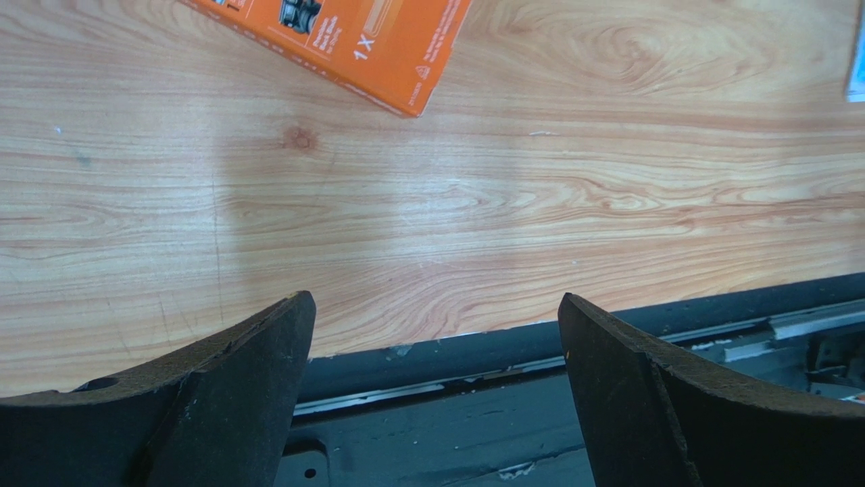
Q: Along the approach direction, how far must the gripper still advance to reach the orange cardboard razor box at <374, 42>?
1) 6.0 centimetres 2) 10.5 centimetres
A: 2
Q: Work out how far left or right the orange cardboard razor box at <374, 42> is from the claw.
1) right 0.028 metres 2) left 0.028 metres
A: 2
